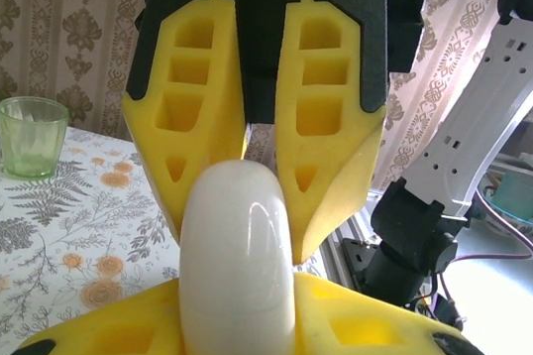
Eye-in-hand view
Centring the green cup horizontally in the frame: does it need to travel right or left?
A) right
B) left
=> A) right
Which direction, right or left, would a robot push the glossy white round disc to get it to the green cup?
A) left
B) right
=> A) left
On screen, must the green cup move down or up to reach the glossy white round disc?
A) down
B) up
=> A) down
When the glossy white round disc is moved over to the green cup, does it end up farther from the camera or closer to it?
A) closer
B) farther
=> B) farther
